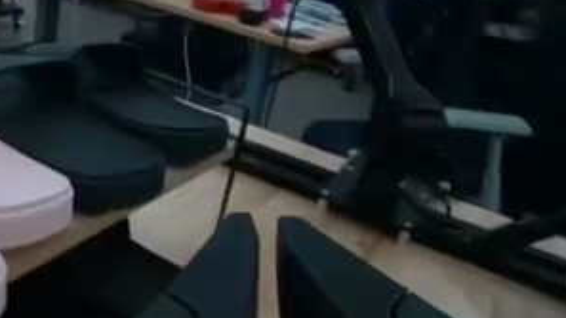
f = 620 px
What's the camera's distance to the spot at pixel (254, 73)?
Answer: 100.7 in
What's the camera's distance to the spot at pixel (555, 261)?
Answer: 31.6 in
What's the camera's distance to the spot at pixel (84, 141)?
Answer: 16.1 in
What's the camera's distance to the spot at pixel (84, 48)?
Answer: 19.5 in
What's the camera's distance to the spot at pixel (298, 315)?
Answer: 3.5 in
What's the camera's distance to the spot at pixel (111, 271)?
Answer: 20.7 in
